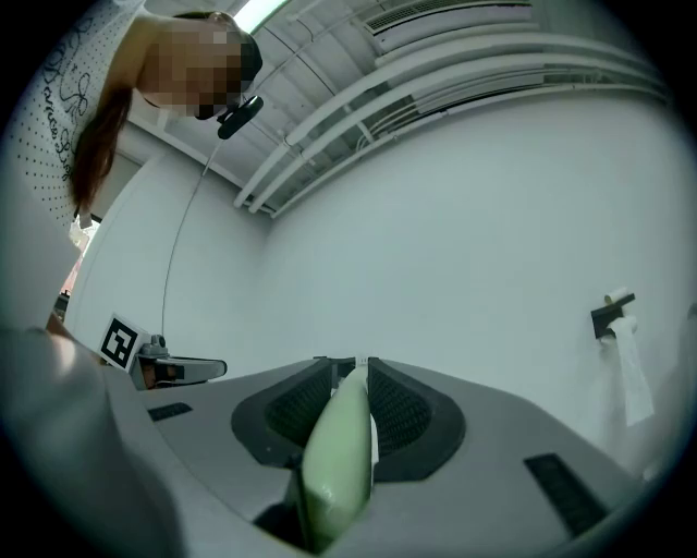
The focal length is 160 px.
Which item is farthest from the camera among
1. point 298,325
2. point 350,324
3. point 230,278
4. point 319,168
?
point 319,168

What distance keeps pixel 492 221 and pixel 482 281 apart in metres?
0.26

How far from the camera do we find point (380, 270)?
770 millimetres

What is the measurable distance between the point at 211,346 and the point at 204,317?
23.7 cm

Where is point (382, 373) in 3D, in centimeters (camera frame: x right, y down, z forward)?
(1.9, 5.4, 8.5)

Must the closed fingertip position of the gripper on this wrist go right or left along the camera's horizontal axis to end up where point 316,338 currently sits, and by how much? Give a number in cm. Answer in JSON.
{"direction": "left", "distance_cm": 17.8}

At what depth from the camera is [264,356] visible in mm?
1100

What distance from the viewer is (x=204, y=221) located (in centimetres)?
118.9

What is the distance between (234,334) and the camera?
1.23m

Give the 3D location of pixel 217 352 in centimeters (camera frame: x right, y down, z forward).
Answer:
(-108.2, 59.9, 106.2)

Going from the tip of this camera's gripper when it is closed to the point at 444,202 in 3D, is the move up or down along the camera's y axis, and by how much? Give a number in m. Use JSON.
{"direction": "up", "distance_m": 0.418}

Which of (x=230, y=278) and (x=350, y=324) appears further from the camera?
(x=230, y=278)

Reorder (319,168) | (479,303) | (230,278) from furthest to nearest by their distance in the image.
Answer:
(319,168)
(230,278)
(479,303)

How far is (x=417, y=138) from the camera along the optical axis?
91.7 centimetres

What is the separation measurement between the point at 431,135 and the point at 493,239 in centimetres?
90.3

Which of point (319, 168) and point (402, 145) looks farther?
point (319, 168)

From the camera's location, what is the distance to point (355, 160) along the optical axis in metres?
1.25

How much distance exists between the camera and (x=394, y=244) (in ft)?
2.53

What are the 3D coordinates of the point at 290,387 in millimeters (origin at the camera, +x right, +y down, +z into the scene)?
(-28, 50, 66)

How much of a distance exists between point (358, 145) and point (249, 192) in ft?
3.58

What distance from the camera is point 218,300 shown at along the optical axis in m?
1.19

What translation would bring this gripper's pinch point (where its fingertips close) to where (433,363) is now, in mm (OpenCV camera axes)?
(305, 246, 404)

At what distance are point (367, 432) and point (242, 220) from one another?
2002 mm

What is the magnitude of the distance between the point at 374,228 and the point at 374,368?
86.3cm

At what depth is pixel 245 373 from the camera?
119.1 centimetres

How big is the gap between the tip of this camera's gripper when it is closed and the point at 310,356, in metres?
0.85
